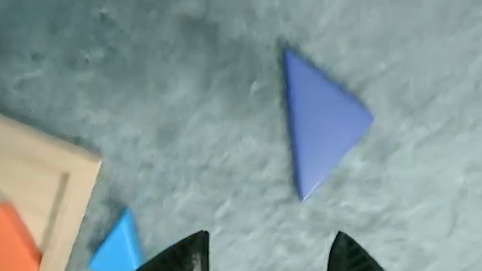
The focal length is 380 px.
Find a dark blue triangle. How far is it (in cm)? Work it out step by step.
Pixel: (329, 120)
Edges: (289, 125), (372, 117)
Size in the image = √((372 − 289)² + (125 − 117)²) = 83 px
True size ≈ 3.5 cm
Depth = focal length × true size / size in the image = 380 × 3.5 / 83 = 16.0 cm
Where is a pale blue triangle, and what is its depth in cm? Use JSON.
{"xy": [120, 256], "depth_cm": 18.0}
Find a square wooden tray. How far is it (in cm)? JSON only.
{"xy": [5, 160], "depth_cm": 17.3}
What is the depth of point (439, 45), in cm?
16.1
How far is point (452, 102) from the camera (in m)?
0.168
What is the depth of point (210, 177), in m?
0.178
